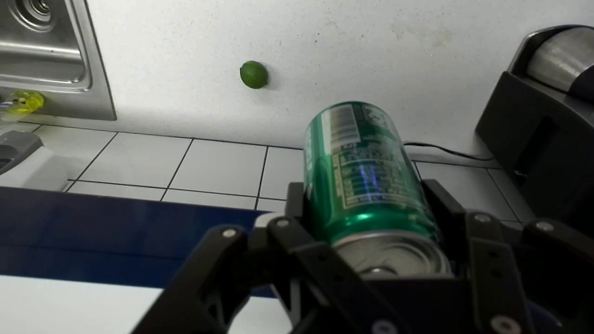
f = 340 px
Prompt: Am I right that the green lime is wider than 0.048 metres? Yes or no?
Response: yes

